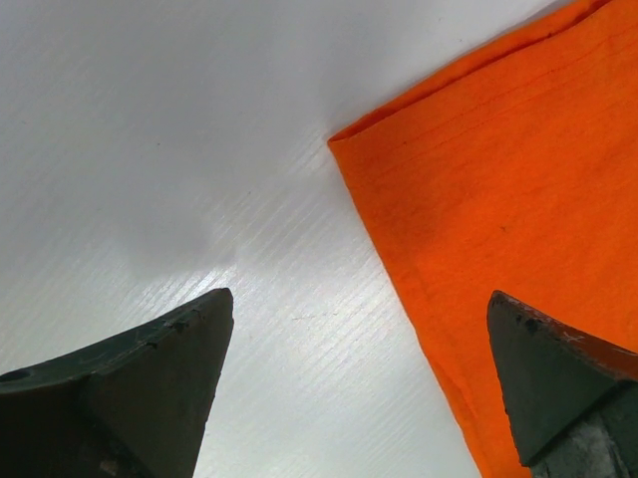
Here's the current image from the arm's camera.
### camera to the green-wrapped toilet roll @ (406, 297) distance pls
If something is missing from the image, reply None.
None

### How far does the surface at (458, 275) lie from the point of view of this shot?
The camera's distance to the surface at (458, 275) comes out to 20.0cm.

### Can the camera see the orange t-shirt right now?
yes

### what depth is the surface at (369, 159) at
From the viewpoint of this photo, the surface at (369, 159) is 16.9cm away.

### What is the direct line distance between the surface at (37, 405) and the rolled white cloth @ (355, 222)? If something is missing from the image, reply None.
None

